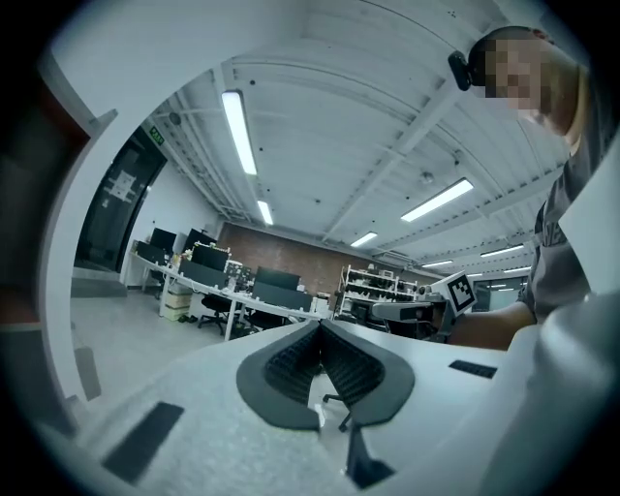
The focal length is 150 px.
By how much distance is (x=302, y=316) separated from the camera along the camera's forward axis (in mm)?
1837

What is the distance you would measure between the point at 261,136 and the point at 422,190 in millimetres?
2609

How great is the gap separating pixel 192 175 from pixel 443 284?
13.409 ft

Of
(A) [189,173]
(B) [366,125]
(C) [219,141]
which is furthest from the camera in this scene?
(A) [189,173]

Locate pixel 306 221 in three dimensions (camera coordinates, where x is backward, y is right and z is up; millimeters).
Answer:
(-4350, -210, 803)

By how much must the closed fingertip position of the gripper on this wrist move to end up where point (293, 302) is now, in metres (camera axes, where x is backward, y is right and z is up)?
(-1.798, -0.287, -0.692)

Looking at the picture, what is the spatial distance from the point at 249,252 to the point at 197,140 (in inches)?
131.58

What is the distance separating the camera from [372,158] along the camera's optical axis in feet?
5.708

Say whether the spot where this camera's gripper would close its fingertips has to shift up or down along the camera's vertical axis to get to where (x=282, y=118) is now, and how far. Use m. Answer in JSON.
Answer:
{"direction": "up", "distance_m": 1.622}

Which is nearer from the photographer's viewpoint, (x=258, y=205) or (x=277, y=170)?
(x=277, y=170)

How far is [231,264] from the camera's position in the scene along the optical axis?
2030 millimetres

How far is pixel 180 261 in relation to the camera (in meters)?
1.823

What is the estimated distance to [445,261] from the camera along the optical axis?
3824 mm

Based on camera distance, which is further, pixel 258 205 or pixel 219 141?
pixel 258 205

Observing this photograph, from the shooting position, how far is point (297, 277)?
2.141m

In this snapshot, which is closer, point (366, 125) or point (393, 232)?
point (366, 125)

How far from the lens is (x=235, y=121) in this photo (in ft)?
3.567

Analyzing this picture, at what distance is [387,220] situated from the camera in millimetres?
3211

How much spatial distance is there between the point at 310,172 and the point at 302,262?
9.309ft

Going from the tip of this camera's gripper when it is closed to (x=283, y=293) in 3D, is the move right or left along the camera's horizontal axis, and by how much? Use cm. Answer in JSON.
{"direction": "left", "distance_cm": 41.4}

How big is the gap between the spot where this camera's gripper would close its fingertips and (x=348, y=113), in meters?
1.901

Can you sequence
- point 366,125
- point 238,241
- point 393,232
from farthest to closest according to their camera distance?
point 238,241, point 393,232, point 366,125

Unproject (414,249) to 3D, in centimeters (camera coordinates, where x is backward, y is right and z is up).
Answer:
(-433.8, 335.4, -4.9)

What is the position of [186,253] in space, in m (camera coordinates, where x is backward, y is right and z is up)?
(-2.008, -2.134, -0.090)

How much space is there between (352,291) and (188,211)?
17.656 feet

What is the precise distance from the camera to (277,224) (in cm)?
442.3

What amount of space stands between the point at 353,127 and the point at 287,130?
830mm
